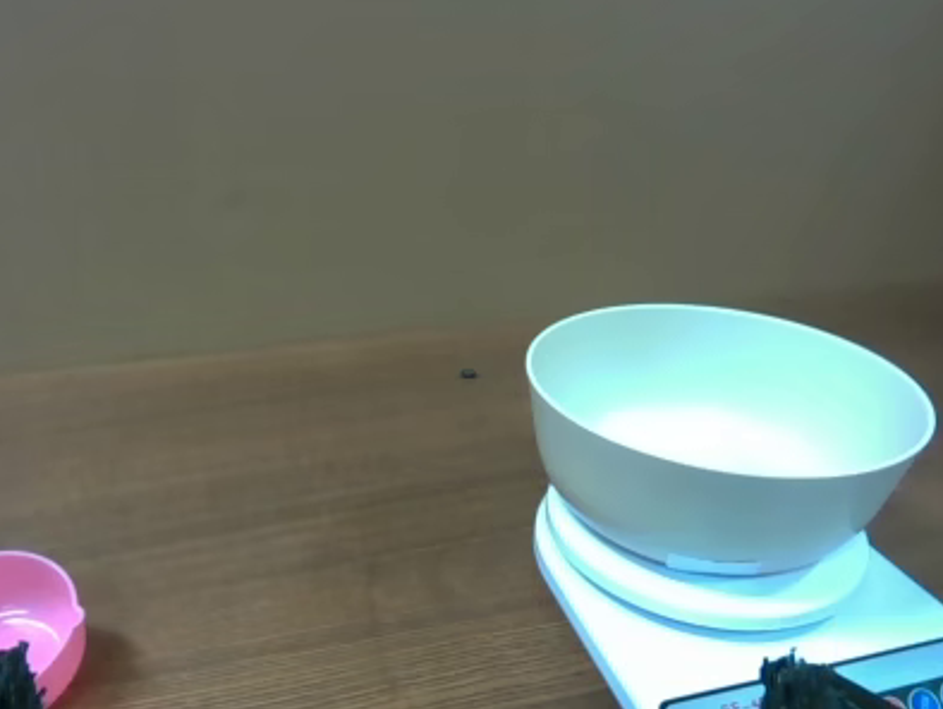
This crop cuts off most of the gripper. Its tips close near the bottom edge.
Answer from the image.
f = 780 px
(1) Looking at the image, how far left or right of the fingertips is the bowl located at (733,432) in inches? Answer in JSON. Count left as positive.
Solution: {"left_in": -6.5}
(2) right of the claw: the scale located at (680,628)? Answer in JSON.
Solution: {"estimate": true}
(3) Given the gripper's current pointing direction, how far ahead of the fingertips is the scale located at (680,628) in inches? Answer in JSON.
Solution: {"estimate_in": 6.8}
